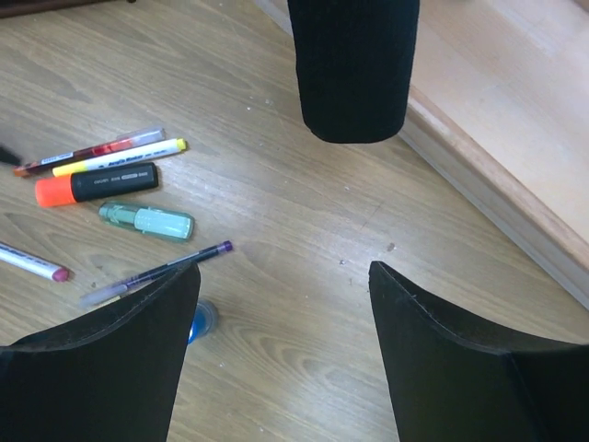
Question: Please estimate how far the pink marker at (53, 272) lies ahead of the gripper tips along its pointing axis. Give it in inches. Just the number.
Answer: 3.6

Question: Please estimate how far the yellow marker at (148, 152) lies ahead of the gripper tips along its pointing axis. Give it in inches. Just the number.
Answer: 7.2

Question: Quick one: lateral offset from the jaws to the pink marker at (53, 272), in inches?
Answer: left by 8.2

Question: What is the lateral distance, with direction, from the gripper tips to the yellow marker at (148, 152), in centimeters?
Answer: left by 12.9

